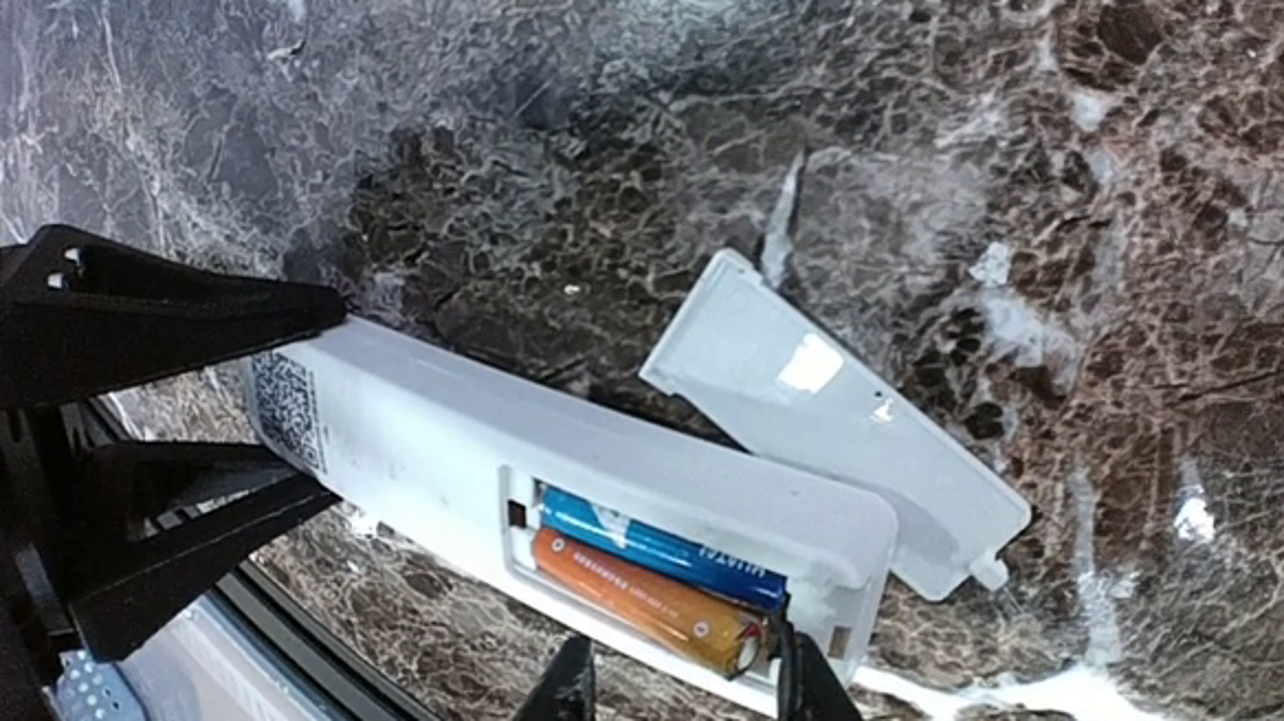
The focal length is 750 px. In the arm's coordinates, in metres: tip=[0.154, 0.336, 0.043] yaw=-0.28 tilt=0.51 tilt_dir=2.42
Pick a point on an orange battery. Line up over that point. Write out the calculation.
Orange battery: at (706, 629)
Going straight down, the gripper lands at: (722, 619)
Error right in the image: about -0.002 m
Error up in the image: about -0.003 m
Image right, in the arm's axes = (cos(yaw), sin(yaw)) = (cos(-0.28), sin(-0.28)) = (0.961, -0.276)
Image up, in the arm's axes = (-sin(yaw), cos(yaw)) = (0.276, 0.961)
Move = error right * image right + error up * image up = -0.002 * (0.961, -0.276) + (-0.003) * (0.276, 0.961) = (-0.003, -0.002) m
Goal = tip + move = (0.154, 0.336) + (-0.003, -0.002) = (0.151, 0.334) m
Distance to move = sqrt((-0.003)^2 + (-0.002)^2) = 0.004 m
Lined up to begin with (within 0.02 m)? 0.004 < 0.02, so yes
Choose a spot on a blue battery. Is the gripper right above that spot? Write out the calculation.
Blue battery: at (682, 559)
Going straight down, the gripper lands at: (722, 619)
Error right in the image: about -0.007 m
Error up in the image: about 0.009 m
Image right, in the arm's axes = (cos(yaw), sin(yaw)) = (cos(-0.28), sin(-0.28)) = (0.961, -0.276)
Image up, in the arm's axes = (-sin(yaw), cos(yaw)) = (0.276, 0.961)
Move = error right * image right + error up * image up = -0.007 * (0.961, -0.276) + 0.009 * (0.276, 0.961) = (-0.004, 0.011) m
Goal = tip + move = (0.154, 0.336) + (-0.004, 0.011) = (0.150, 0.347) m
Distance to move = sqrt((-0.004)^2 + 0.011^2) = 0.012 m
Lined up (within 0.02 m)? 0.012 < 0.02, so yes
